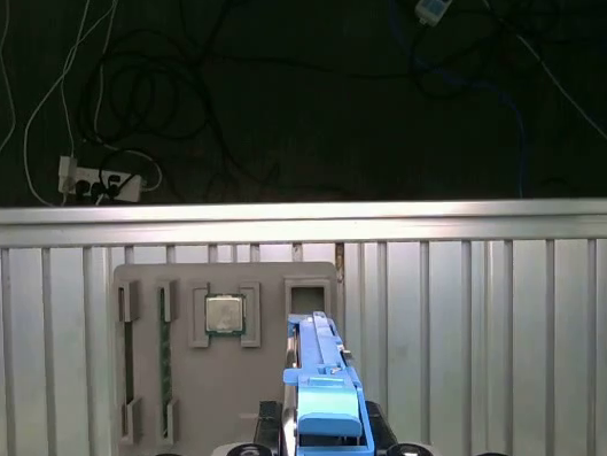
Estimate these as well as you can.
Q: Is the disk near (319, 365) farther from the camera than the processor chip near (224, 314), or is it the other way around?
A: Looks like the processor chip.
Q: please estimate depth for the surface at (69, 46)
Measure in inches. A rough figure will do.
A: The camera is 50 inches from the surface at (69, 46).
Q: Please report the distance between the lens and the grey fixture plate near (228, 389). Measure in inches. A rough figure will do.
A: 16 inches, roughly.
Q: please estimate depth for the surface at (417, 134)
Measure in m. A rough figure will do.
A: It's 1.27 metres away.
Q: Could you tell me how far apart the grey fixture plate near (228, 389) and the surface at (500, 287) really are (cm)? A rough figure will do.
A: Around 27 centimetres, point to point.
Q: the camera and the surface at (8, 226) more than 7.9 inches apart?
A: Yes.
